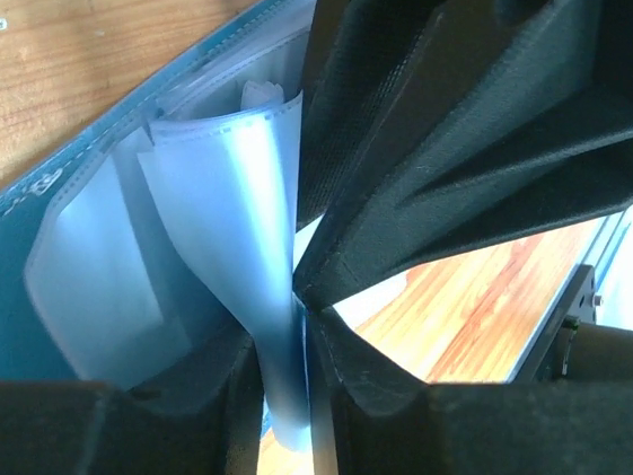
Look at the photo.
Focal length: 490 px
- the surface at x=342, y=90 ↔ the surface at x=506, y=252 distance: 23 cm
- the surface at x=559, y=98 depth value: 10 cm
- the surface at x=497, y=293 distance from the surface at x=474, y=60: 25 cm
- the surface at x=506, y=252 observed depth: 31 cm
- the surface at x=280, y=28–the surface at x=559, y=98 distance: 7 cm
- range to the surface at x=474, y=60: 7 cm
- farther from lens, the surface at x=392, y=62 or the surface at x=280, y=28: the surface at x=280, y=28
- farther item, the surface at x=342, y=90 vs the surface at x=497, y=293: the surface at x=497, y=293
